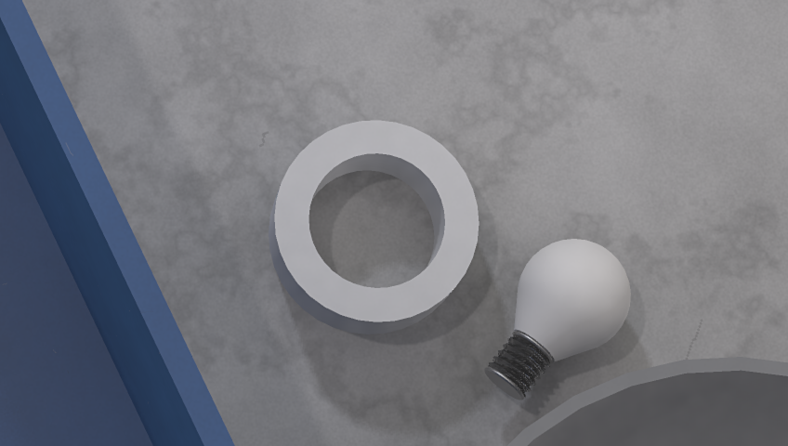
does the bulb seen at 561,311 sit further than 1000 mm away from the lens
Answer: No
Need depth of the surface at 338,150 from the camera.
Answer: 629 mm
Estimate how far the bulb seen at 561,311 lies from the surface at 106,438 in the physical scene.
Answer: 110 mm
Depth estimate for the surface at 407,433, please.
Answer: 637 mm
How far from the surface at 6,141 is the surface at 338,150?
Answer: 79 mm
What's the depth of the surface at 334,204 in this frame?
Answer: 646 mm
Camera-to-surface at 526,87 range?
Answer: 657 mm
